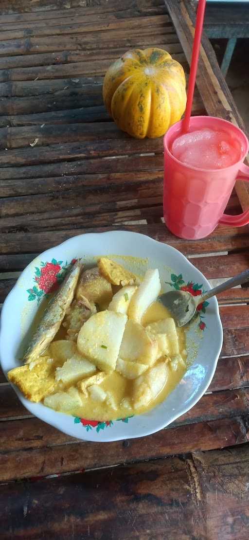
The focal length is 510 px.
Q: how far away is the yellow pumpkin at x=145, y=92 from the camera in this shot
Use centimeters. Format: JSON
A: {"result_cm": 65.6}
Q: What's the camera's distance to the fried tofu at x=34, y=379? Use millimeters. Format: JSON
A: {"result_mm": 466}
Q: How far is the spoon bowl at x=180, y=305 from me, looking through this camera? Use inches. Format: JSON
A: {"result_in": 20.6}
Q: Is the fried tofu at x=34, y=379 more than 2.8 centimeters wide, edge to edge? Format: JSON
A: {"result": true}
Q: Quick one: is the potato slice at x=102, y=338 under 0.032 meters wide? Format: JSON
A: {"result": false}
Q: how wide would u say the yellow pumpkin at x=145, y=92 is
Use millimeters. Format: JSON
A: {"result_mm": 118}
